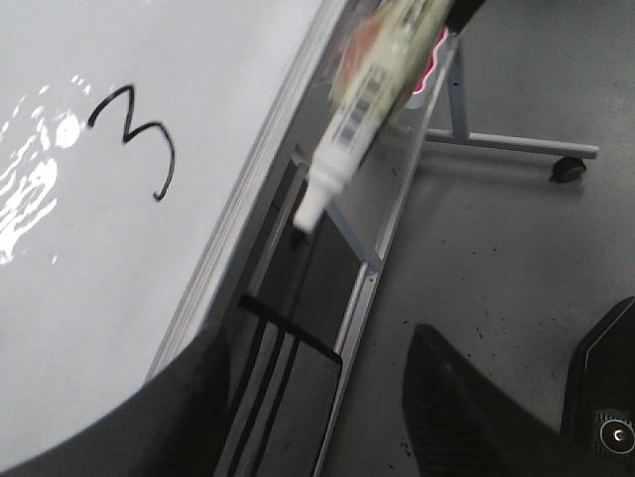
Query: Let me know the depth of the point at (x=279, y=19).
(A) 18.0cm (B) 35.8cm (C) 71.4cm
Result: B
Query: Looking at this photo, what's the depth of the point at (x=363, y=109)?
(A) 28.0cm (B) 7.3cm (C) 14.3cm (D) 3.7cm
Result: C
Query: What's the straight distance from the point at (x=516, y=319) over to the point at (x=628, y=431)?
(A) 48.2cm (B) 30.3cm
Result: B
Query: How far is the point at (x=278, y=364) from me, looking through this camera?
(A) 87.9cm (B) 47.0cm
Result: B
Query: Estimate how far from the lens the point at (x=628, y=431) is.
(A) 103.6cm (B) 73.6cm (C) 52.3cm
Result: B
